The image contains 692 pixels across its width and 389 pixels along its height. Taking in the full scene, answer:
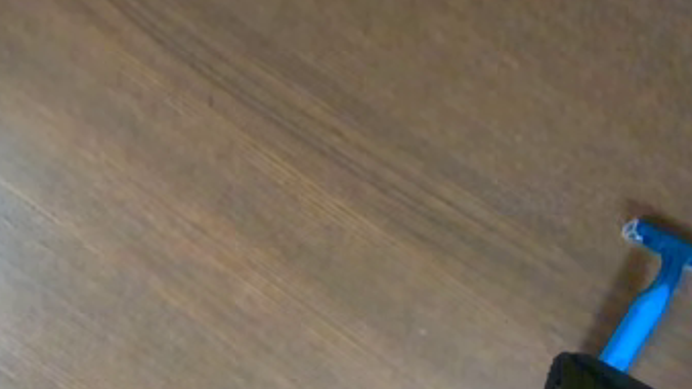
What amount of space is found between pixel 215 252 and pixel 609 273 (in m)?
0.19

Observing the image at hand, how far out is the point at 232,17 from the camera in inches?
12.88

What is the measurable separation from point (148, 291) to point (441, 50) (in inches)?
7.59

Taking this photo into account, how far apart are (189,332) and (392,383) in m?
0.11

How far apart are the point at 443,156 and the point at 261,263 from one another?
0.347 feet

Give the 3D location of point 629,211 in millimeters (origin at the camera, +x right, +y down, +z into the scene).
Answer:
(135, 8, 347)

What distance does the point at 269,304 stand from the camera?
0.34 metres

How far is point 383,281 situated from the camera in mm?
345

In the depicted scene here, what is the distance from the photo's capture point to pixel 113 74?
327 millimetres

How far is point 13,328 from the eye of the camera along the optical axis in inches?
13.36

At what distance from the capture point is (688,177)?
0.35m

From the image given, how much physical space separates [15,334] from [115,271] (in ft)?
0.22

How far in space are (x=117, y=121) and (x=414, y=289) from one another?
6.84 inches

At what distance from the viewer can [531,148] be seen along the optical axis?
341 millimetres

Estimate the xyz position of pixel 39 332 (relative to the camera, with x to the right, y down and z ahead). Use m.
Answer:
(-0.164, 0.075, 0.340)

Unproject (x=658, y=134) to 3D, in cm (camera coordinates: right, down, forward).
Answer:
(14.7, -3.0, 34.4)

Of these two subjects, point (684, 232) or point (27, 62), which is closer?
point (27, 62)

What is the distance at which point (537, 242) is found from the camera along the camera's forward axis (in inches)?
13.65

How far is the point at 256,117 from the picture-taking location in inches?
13.11
